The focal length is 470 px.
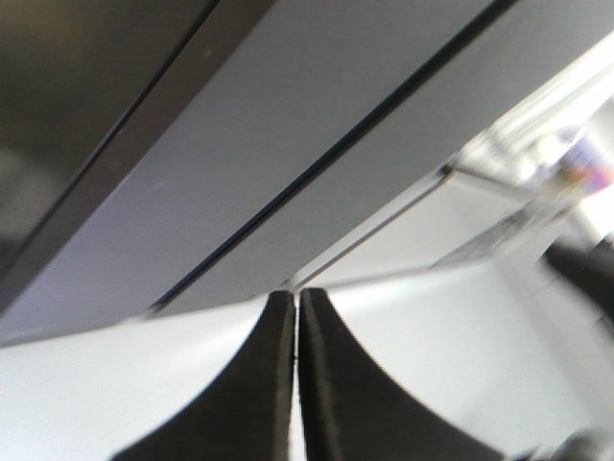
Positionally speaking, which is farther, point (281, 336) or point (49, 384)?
point (49, 384)

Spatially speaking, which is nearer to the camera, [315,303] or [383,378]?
[383,378]

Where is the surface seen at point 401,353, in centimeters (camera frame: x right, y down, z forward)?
(48.0, 66.0, 217.2)

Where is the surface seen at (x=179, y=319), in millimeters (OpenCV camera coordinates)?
(-362, 342, 1477)

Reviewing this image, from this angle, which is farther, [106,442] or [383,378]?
[106,442]

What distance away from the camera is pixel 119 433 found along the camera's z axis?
1175 millimetres

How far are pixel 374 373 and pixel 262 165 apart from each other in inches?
28.18

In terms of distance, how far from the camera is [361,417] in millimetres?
66

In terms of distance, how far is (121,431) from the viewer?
1.19 meters

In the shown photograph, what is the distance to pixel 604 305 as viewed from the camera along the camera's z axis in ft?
1.13

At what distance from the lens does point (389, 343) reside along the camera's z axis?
2153 mm

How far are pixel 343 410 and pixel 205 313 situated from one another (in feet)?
5.06

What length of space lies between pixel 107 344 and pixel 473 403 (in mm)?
1810

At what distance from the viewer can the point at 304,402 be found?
0.328 feet

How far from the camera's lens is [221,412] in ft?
0.22

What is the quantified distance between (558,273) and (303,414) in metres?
0.32

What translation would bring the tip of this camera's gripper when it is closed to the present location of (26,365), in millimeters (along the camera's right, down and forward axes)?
(-525, 273, 806)

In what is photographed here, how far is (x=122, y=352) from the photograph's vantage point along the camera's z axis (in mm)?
1250

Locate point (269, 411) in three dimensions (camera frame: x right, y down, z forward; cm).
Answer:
(-0.4, 2.9, 6.8)

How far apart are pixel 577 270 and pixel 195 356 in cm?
127.3

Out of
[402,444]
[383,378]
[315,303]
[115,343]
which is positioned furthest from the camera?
[115,343]

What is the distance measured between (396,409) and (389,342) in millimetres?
2202

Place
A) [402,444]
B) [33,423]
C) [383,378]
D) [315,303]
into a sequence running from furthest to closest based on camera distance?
[33,423] → [315,303] → [383,378] → [402,444]

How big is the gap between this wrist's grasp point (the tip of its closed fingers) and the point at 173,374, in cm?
135.2

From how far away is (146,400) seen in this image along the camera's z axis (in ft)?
4.04

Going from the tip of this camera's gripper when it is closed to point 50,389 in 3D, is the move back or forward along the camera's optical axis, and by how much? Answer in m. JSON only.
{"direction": "forward", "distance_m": 0.906}
